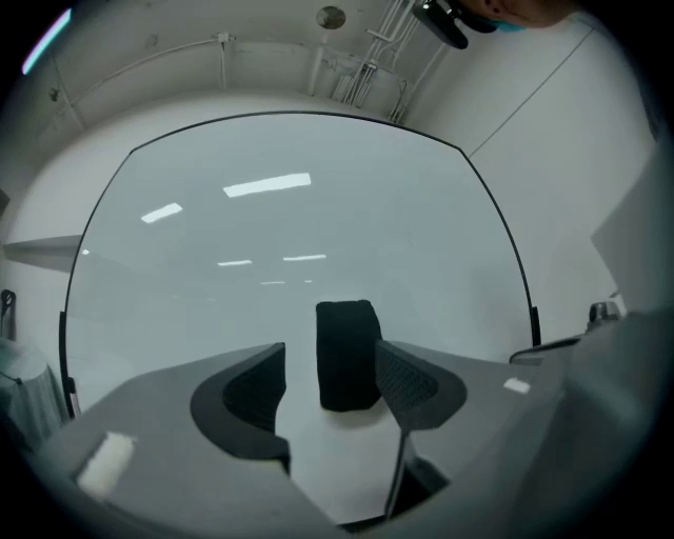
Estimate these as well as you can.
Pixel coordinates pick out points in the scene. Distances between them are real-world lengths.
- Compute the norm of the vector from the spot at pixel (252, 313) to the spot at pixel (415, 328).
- 204 millimeters
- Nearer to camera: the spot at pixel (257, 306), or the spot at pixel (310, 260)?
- the spot at pixel (257, 306)
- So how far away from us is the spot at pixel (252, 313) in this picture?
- 168 millimeters
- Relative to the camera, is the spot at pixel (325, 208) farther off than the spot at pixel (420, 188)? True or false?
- false
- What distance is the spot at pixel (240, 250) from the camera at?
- 188 millimeters
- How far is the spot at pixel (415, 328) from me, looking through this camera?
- 189 millimeters
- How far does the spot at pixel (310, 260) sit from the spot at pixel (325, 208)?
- 84 millimeters
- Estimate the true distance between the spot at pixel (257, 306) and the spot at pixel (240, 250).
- 78 millimeters
